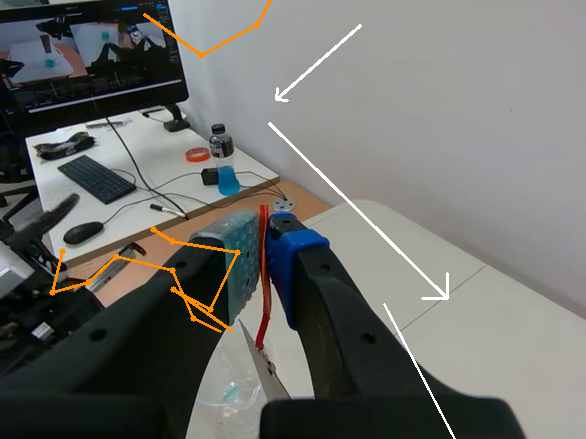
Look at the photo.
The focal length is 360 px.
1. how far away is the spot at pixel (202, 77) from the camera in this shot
About 1.46 meters.
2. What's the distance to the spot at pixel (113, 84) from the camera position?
About 1.29 meters.
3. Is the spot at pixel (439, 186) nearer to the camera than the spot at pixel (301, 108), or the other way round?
The spot at pixel (439, 186).
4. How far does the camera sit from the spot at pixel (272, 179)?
About 1.23 meters.
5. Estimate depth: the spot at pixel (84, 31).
About 1.17 meters.
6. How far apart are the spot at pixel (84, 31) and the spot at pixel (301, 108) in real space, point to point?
About 0.80 meters.
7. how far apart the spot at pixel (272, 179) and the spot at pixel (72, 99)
About 0.76 meters.
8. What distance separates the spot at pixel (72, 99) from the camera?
About 1.24 meters.
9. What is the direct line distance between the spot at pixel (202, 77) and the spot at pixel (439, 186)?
About 1.12 meters.
